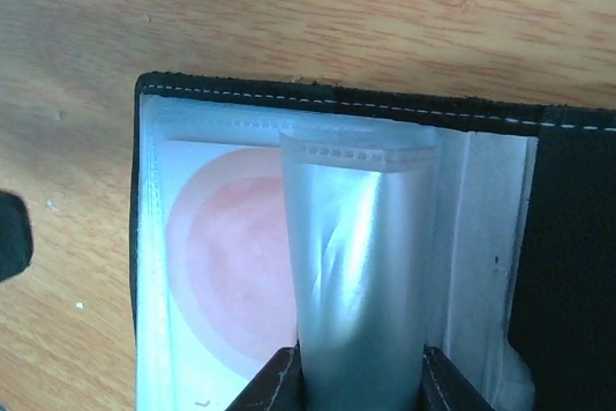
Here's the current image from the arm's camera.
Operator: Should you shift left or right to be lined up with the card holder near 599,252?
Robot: right
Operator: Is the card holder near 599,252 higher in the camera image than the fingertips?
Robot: yes
